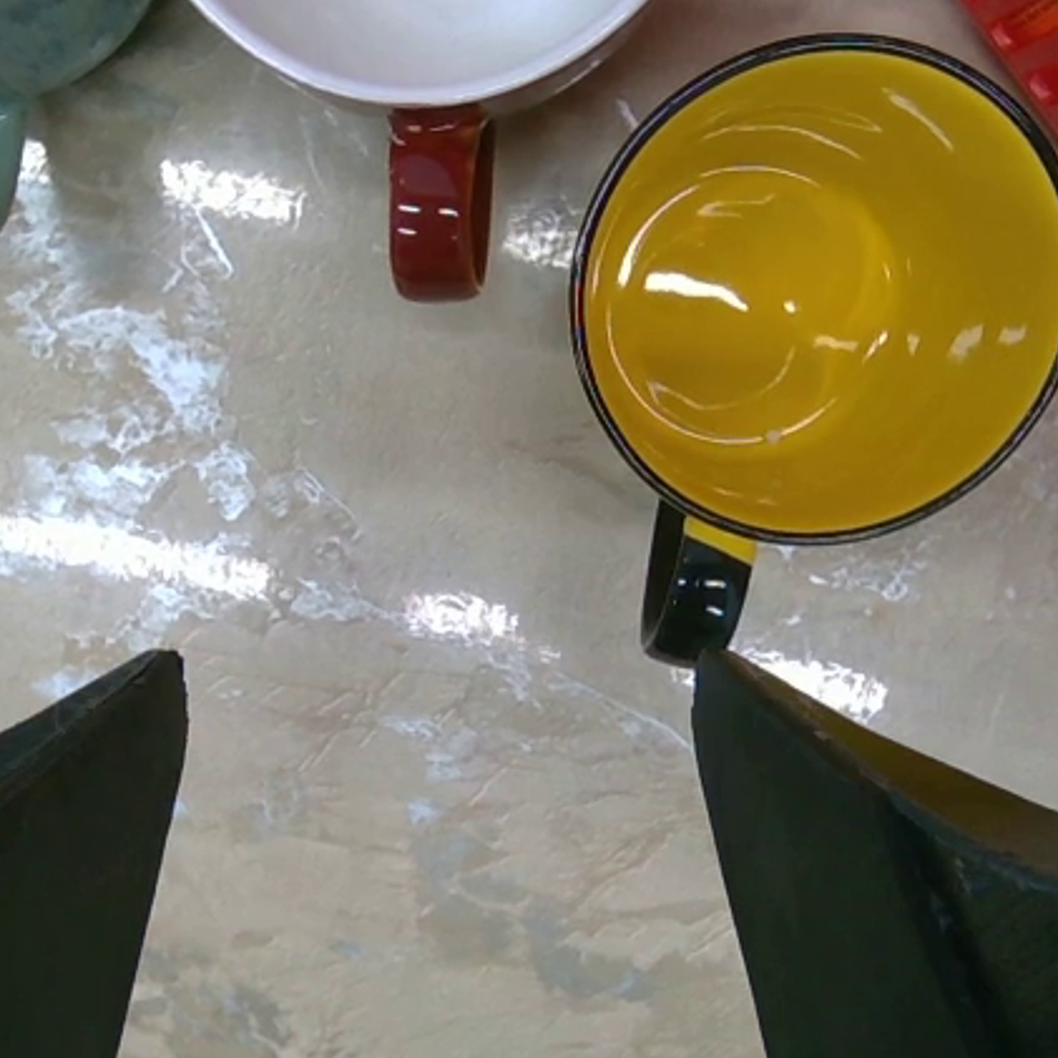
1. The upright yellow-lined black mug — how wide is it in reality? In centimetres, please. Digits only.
8.8
